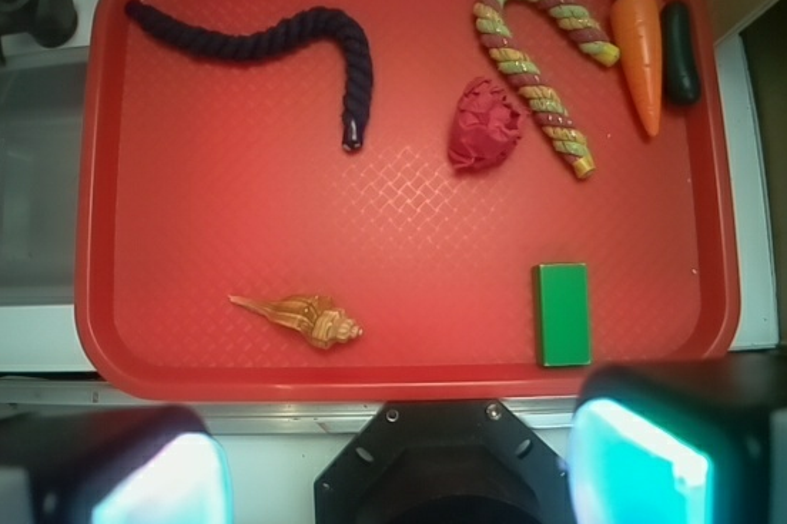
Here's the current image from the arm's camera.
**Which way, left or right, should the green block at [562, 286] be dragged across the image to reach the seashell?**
Left.

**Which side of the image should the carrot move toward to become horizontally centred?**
Left.

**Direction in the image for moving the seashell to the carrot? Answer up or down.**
Up.

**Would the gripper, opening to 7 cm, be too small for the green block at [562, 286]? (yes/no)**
No.

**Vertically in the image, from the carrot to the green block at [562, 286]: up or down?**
Down.

